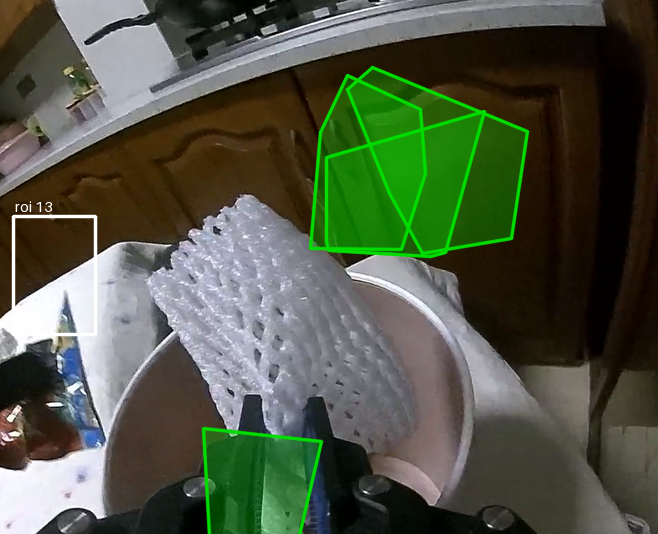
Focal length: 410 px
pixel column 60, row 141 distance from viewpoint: 44.1 inches.
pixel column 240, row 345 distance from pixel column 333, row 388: 1.3 inches.
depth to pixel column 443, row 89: 20.8 inches.
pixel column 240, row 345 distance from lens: 5.1 inches.
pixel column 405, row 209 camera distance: 27.2 inches.
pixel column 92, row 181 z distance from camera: 35.9 inches.
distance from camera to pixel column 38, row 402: 5.2 inches.
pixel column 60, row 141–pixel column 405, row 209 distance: 45.6 inches.
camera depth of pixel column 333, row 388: 5.1 inches.
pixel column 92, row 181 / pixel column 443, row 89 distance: 33.8 inches.
